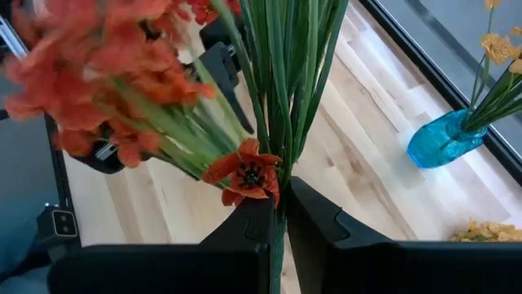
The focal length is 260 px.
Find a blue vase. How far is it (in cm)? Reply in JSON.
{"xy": [441, 142], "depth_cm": 39.8}
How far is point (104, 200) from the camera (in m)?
0.469
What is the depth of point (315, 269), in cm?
6.7
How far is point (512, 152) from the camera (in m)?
0.470
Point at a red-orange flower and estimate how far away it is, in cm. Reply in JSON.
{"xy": [249, 167], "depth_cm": 9.6}
